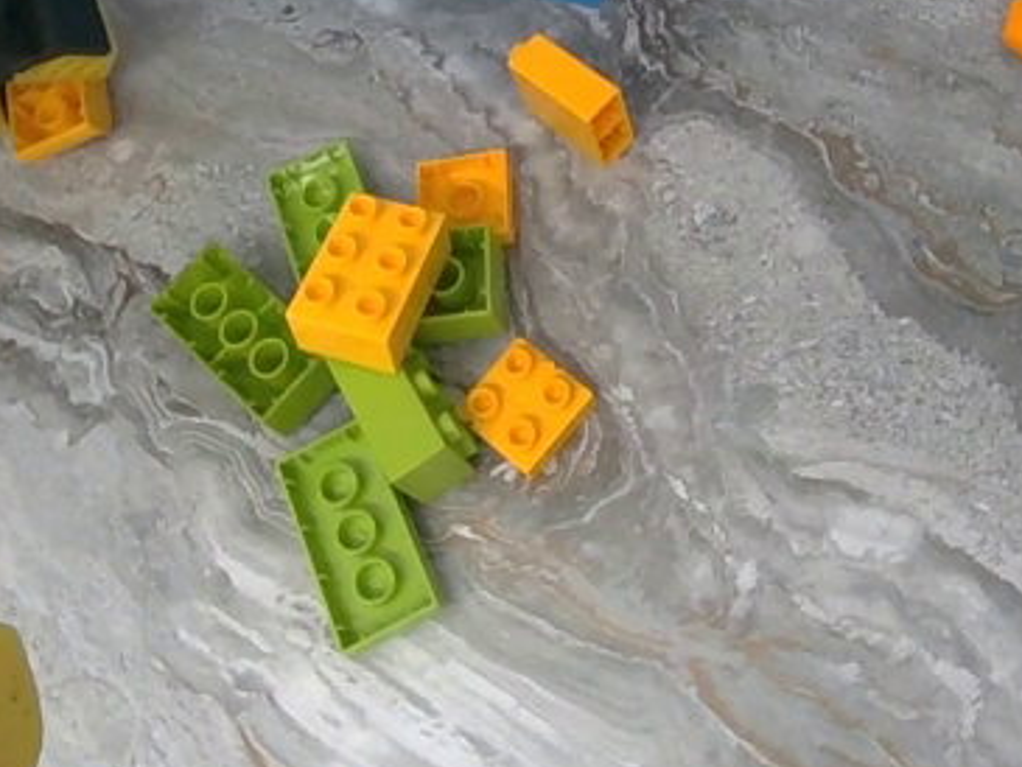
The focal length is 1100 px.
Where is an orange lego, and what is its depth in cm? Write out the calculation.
Location: (371, 278)
Edge pixels: (334, 359), (403, 206)
Size in pixels = √((403 - 334)² + (359 - 206)²) = 168 px
Actual size ≈ 5.0 cm
Depth = focal length × actual size / size in pixels = 1100 × 5.0 / 168 = 32.7 cm
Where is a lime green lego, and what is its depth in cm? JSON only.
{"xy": [222, 312], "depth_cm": 35.7}
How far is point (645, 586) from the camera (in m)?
0.31
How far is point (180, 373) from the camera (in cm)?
37.6
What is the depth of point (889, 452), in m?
0.31
